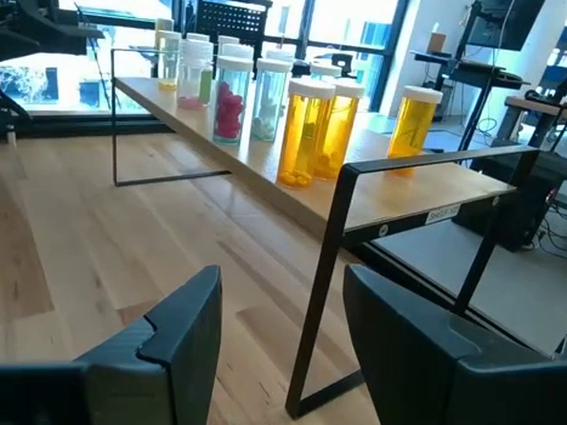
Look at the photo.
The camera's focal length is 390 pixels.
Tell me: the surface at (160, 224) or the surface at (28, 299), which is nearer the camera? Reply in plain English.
The surface at (28, 299) sits closer.
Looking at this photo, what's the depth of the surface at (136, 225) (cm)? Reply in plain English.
The camera is 44.8 centimeters from the surface at (136, 225).
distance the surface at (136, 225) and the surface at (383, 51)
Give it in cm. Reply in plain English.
Looks like 392.5 centimeters.
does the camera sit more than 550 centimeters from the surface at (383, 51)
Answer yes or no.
No
